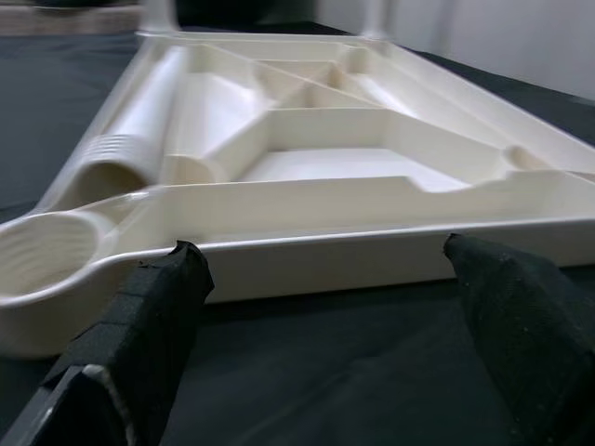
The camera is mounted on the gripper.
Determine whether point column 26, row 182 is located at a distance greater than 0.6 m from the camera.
no
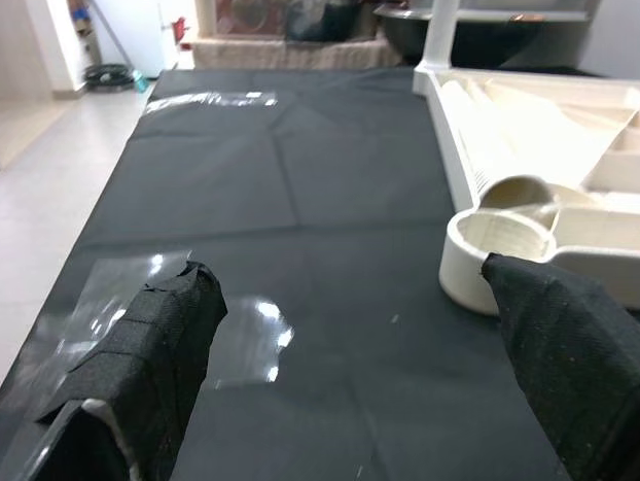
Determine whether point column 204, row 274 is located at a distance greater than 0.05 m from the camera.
yes
